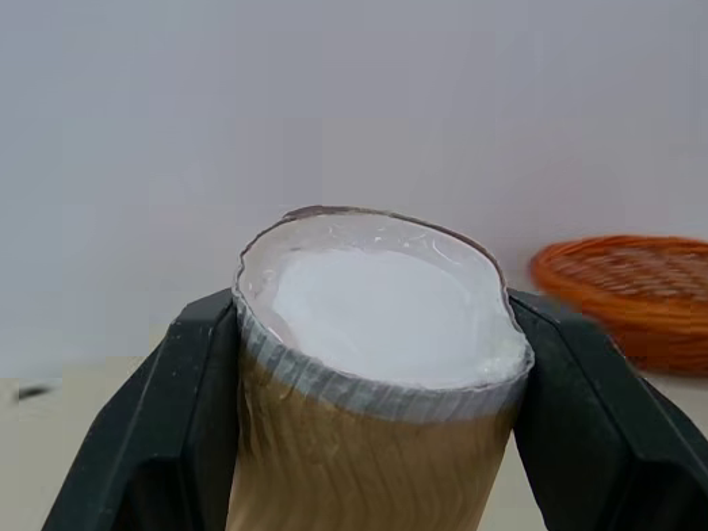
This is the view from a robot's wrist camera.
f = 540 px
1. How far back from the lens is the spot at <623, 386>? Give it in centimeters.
6.8 cm
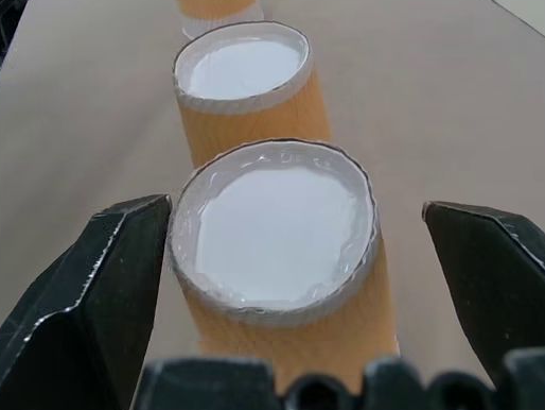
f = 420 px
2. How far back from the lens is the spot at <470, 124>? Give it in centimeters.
21.9 cm
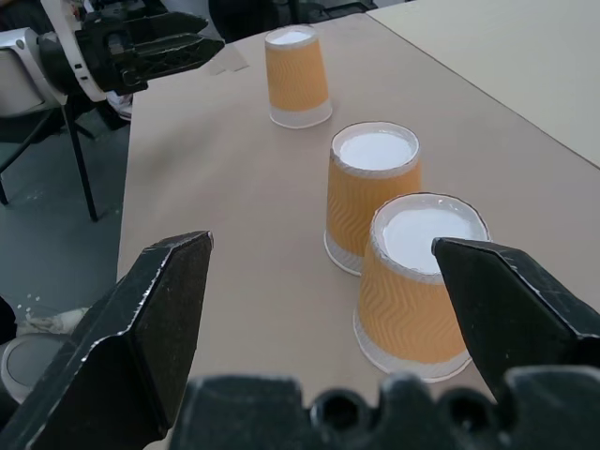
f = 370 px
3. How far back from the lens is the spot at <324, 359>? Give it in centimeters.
21.1 cm
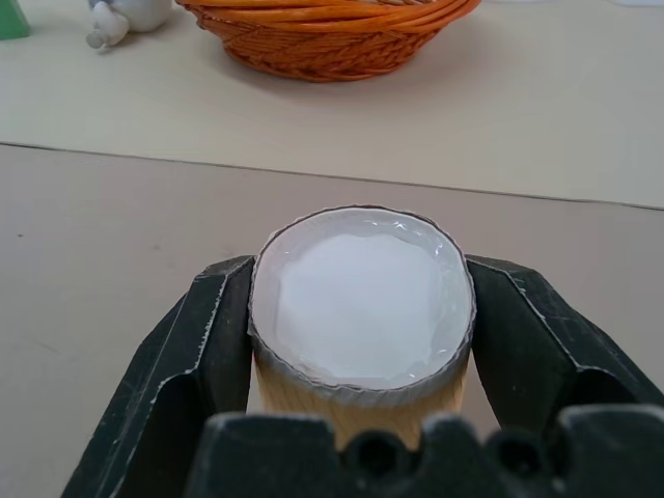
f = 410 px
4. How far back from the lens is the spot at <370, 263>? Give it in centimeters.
9.9 cm
